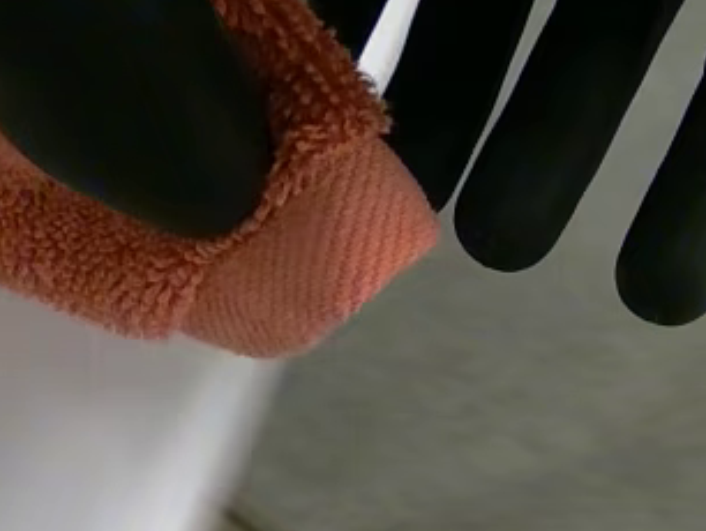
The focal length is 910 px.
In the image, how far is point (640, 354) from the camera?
0.85 m

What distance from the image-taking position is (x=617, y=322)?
829mm

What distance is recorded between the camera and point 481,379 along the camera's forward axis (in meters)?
0.92

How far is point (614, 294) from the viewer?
810mm

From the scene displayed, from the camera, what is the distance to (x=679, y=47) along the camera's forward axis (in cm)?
66.1

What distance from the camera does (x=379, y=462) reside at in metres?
1.04

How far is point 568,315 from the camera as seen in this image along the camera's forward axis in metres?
0.84

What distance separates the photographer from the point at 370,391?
38.03 inches

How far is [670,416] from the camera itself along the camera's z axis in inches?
34.82
